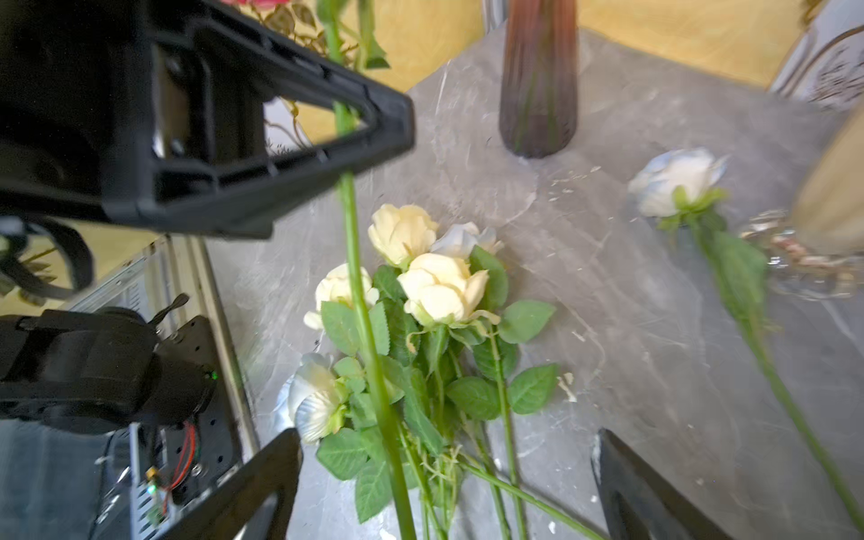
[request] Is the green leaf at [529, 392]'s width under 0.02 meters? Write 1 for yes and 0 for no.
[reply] 0
